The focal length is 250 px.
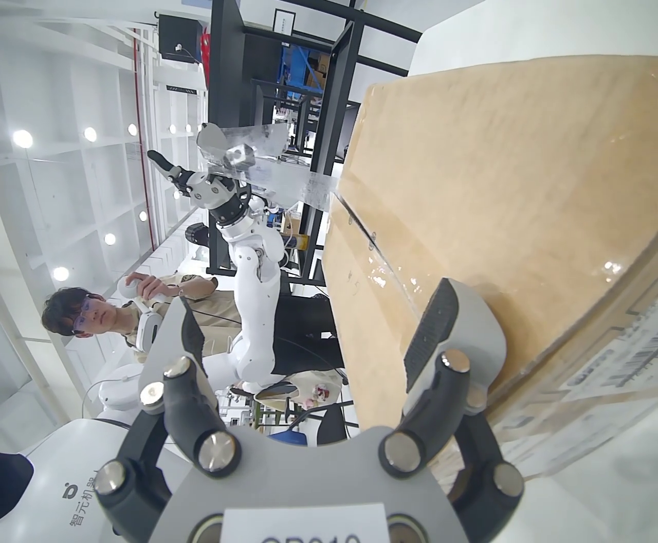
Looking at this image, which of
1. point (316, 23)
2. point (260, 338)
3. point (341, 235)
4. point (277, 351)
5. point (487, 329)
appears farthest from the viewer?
point (316, 23)

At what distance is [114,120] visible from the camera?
405.8 centimetres

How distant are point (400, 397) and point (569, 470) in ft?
0.586

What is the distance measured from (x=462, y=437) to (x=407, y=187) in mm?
140

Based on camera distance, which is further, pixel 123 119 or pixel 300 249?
pixel 123 119

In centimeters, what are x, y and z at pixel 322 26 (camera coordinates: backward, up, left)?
(-282.4, 303.8, -1.9)

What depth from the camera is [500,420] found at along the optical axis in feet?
0.291

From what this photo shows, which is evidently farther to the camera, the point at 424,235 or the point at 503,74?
the point at 424,235

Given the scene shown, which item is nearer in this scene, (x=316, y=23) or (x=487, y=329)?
(x=487, y=329)

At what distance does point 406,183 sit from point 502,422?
0.139 metres

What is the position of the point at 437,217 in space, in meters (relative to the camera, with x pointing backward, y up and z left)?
(-0.130, 0.029, -0.062)

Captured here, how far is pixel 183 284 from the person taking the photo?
40.58 inches

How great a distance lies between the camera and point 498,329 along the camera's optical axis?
78mm

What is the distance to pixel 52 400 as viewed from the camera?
10.083 feet

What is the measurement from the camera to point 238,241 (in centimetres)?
48.4

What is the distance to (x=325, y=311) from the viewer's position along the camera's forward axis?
105.4cm

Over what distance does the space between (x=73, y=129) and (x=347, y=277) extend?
5.237m

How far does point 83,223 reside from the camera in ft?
12.442

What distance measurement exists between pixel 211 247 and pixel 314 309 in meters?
0.474

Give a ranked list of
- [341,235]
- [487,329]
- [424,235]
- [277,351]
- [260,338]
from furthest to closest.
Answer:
[277,351] > [260,338] > [341,235] > [424,235] > [487,329]

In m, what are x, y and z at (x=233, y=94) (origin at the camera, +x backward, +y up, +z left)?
(-0.754, 0.566, 0.277)

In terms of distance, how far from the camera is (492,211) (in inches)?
3.78

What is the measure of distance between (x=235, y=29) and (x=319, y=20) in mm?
3190
